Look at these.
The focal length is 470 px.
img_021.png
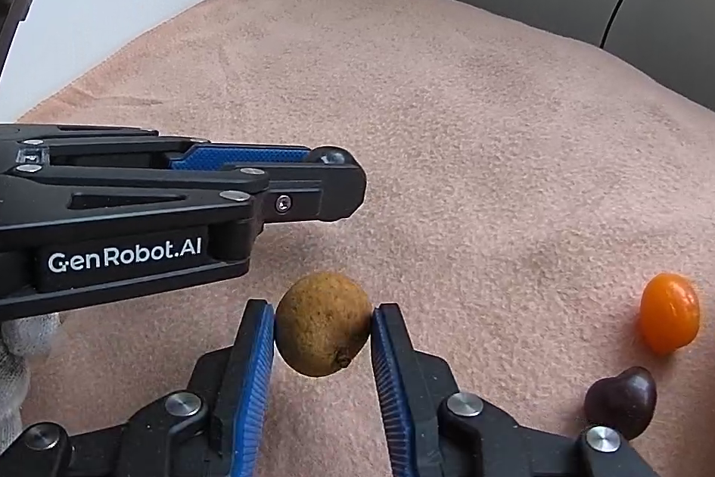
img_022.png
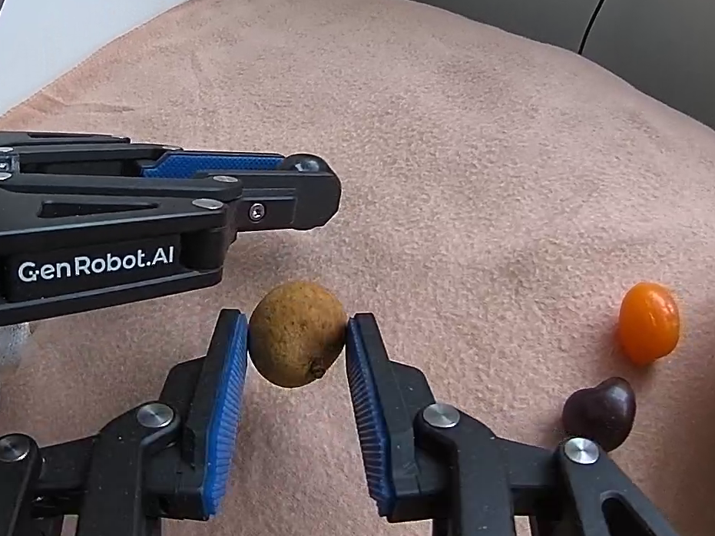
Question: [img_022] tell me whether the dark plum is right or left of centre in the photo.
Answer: Right.

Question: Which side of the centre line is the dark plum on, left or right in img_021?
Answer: Right.

